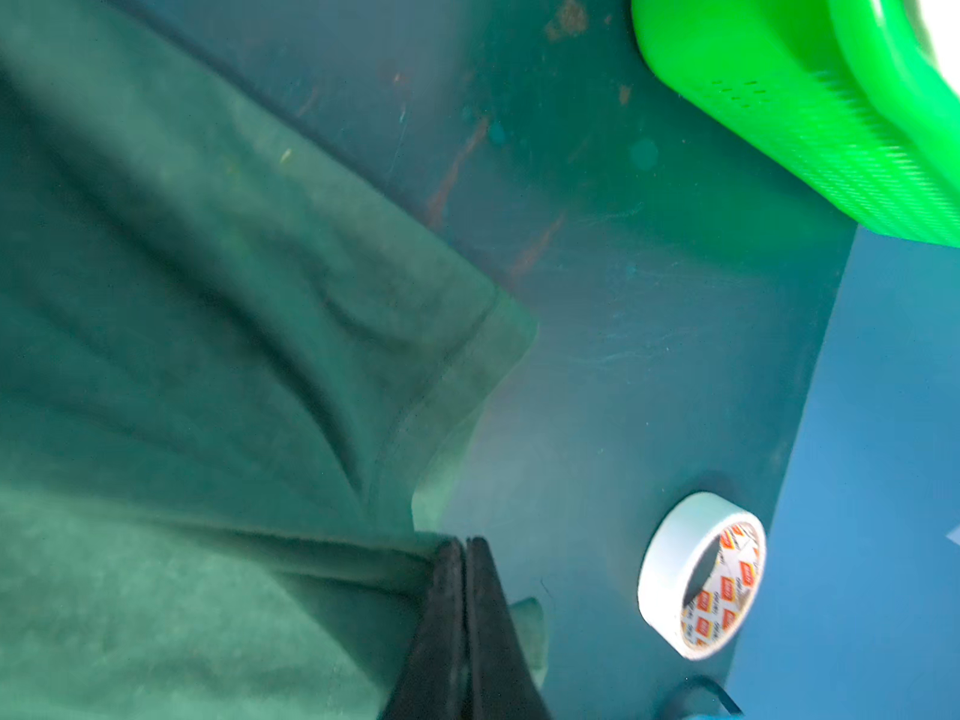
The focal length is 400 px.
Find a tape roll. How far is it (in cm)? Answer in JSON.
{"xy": [699, 623], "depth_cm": 27.5}
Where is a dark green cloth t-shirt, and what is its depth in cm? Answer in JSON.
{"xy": [119, 253], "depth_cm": 11.4}
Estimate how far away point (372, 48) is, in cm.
13.9
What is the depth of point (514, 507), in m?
0.200
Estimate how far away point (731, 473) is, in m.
0.287
